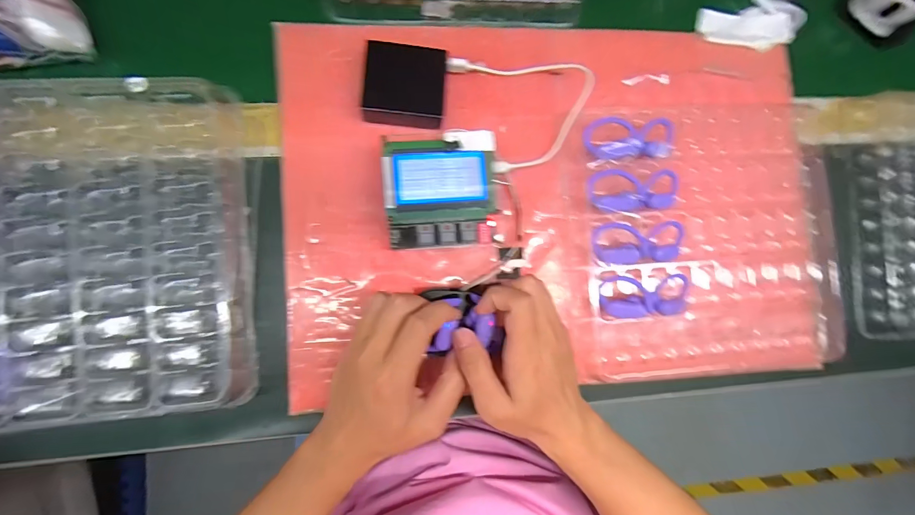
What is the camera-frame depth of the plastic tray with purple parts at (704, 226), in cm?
36.6
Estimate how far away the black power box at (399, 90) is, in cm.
34.8
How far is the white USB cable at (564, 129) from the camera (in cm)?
35.3
